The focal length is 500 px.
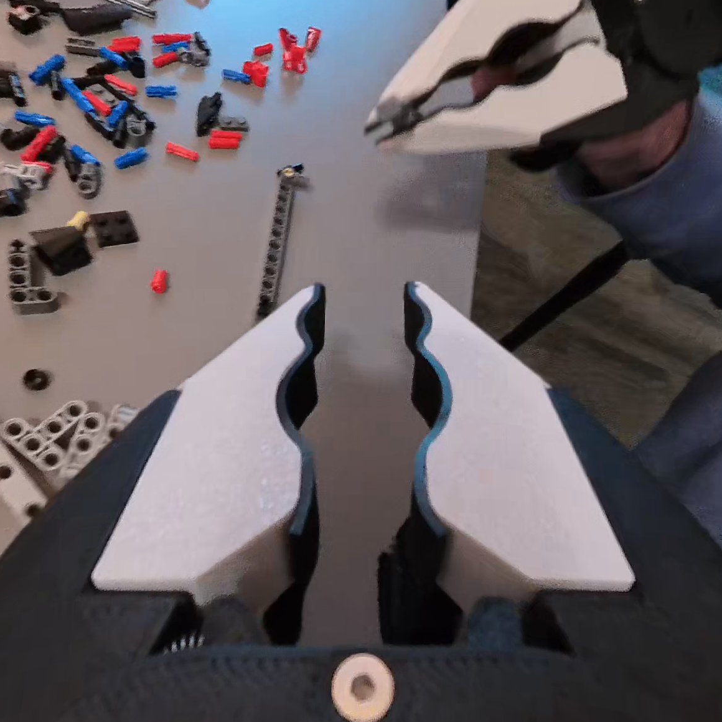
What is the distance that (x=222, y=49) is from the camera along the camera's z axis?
306mm

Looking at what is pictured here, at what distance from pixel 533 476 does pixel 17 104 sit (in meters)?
0.281

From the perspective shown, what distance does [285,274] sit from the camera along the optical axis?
24.6 cm

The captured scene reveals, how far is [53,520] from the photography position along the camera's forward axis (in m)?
0.071

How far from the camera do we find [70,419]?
17.6 centimetres

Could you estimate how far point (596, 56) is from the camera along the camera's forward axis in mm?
189

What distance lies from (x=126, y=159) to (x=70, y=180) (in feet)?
0.088

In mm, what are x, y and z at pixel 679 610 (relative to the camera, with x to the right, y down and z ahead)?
(38, 29, 60)

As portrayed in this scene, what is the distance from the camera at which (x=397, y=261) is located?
27.7cm

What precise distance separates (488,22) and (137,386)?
0.626 feet

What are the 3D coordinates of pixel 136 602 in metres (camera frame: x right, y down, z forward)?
(-0.027, 0.029, 0.062)

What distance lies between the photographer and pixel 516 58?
214 mm

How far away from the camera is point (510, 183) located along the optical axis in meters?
1.707

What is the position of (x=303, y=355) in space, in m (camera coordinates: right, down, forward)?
(-0.012, -0.002, 0.103)

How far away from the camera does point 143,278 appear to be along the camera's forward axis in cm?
21.8

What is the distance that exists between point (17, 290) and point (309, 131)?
187 millimetres

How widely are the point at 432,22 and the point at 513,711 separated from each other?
1.644ft
